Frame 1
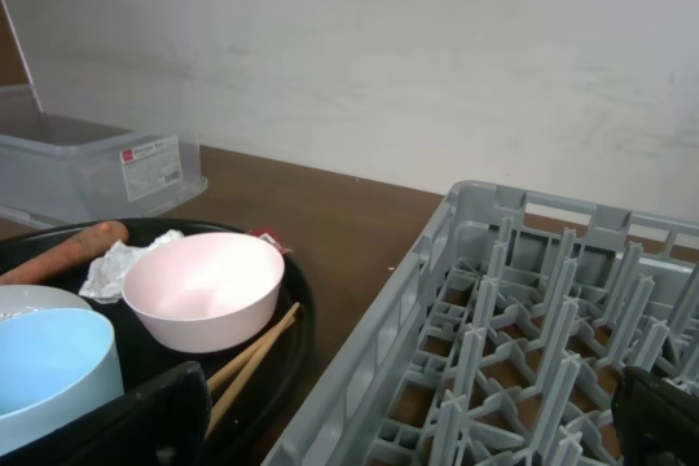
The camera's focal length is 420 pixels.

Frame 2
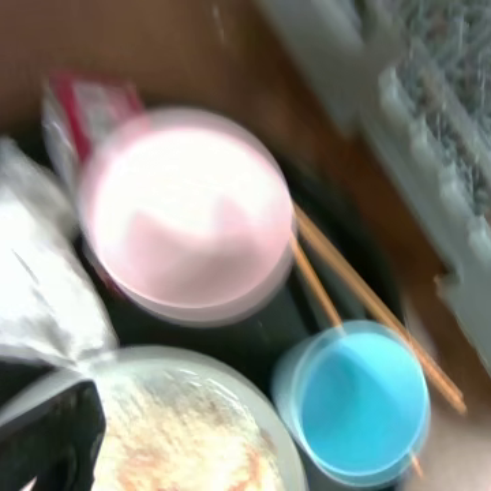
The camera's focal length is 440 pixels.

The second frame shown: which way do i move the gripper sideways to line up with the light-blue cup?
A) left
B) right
B
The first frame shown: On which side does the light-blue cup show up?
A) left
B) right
A
